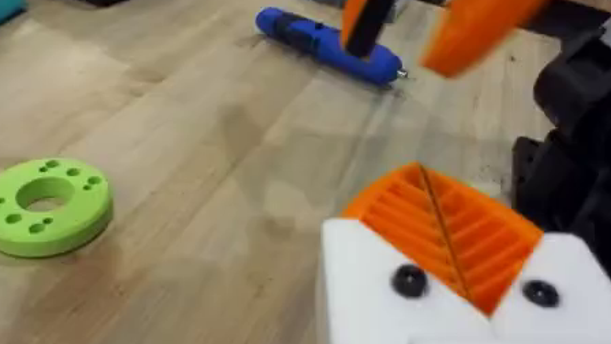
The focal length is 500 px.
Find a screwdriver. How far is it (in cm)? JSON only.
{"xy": [311, 37], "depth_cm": 62.5}
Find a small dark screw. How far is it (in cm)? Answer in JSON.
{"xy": [408, 280], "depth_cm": 13.5}
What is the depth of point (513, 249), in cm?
16.2
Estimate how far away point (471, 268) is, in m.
0.158
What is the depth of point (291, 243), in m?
0.387
